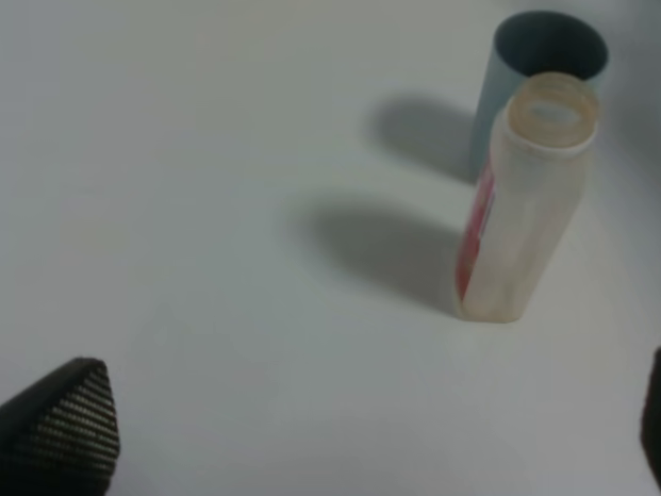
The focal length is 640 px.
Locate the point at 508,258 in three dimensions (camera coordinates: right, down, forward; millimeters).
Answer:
(95, 5, 345)

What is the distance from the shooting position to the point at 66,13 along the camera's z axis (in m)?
0.559

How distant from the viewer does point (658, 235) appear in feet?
1.421

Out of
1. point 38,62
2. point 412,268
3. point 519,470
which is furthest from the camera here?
point 38,62

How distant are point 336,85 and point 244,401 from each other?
27.3 cm

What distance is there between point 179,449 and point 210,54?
326 millimetres

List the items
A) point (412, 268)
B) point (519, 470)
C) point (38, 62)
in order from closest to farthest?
point (519, 470) → point (412, 268) → point (38, 62)

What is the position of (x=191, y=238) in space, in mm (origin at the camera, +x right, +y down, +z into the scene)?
(-90, -6, 421)

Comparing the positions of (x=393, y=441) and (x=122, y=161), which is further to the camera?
(x=122, y=161)

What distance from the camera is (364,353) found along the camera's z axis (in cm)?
37.2

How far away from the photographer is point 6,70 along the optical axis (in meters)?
0.511

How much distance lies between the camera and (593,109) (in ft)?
1.015

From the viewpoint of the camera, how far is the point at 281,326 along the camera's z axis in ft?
1.254

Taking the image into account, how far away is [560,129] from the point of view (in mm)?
301

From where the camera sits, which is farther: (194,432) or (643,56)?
(643,56)

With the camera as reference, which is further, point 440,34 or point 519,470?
point 440,34

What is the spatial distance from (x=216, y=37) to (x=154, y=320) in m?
0.273

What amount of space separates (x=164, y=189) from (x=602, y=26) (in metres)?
0.409

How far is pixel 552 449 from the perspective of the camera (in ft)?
1.114

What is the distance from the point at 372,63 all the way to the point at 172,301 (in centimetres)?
26.6

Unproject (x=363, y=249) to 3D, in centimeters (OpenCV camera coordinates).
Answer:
(2.1, 0.1, 41.9)

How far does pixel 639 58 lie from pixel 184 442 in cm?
47.8

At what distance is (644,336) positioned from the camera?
384 millimetres
